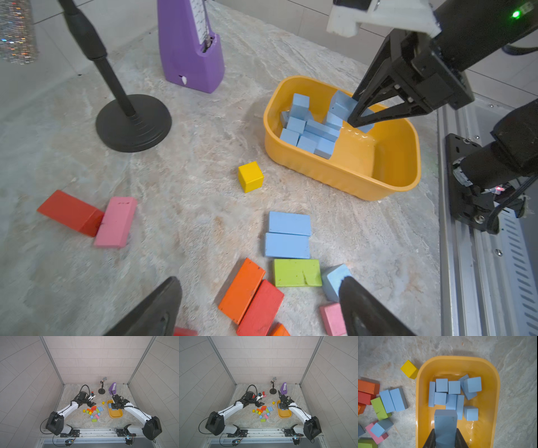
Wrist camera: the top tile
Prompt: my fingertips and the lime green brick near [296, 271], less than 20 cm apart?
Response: Yes.

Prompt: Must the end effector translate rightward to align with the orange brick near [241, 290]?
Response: No.

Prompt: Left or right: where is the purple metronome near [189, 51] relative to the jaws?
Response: Left.

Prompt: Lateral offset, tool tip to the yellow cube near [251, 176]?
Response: Left: 1.6 cm.

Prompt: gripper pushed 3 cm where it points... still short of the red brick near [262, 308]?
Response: Yes.

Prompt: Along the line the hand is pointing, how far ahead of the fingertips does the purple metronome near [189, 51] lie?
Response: 30.5 cm.

